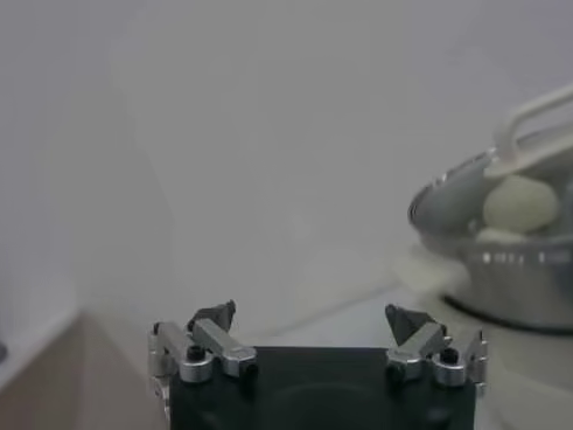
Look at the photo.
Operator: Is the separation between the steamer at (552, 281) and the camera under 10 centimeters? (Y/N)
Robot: N.
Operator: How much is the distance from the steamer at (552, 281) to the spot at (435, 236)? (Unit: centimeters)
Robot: 9.1 centimeters.
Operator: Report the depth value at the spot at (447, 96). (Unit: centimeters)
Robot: 62.5 centimeters.
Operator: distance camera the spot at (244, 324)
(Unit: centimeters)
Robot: 72.7 centimeters.
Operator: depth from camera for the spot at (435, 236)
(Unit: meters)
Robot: 0.315 meters.
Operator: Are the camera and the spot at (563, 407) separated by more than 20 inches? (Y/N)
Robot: N.
